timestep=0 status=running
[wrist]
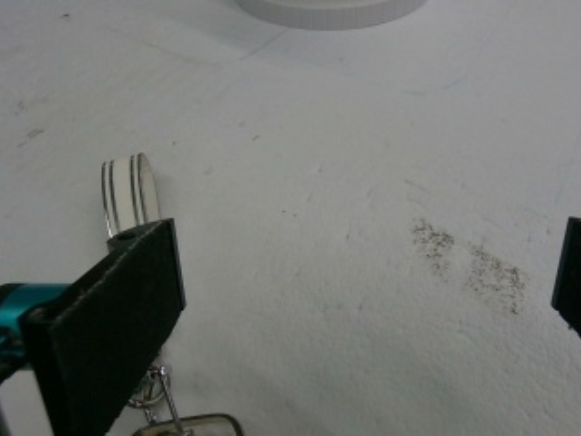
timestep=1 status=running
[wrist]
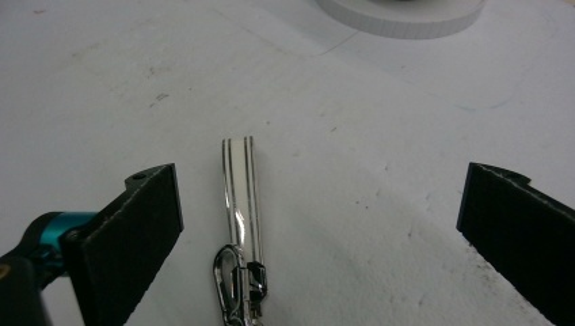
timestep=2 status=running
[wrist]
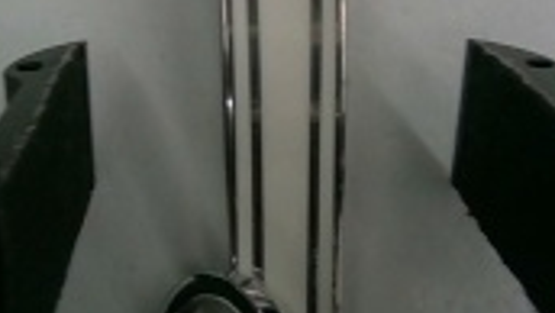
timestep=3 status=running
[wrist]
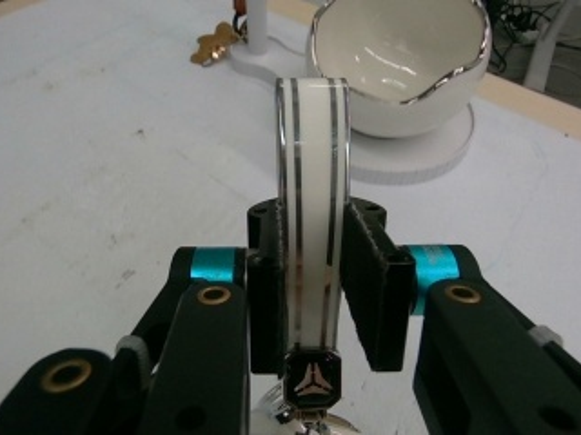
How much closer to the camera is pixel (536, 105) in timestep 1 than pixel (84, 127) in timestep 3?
13.8 cm.
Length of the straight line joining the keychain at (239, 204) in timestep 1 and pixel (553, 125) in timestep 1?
21.6 cm.
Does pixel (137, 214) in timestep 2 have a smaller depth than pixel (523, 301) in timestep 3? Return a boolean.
True
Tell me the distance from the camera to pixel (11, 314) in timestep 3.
23.9 cm.
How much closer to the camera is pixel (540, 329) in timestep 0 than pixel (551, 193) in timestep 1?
3.2 cm.
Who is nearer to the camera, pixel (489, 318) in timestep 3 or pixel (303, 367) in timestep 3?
Pixel (489, 318) in timestep 3.
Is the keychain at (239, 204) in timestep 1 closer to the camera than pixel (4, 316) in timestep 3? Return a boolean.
True
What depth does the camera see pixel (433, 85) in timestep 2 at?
11.3 cm.
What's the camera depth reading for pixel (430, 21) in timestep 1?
24.5 cm.
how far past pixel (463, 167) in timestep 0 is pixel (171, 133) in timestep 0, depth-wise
3.5 cm.
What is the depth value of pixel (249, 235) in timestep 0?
17.7 cm.
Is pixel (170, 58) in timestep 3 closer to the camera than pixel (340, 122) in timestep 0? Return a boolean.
False
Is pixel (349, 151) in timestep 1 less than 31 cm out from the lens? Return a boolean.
True
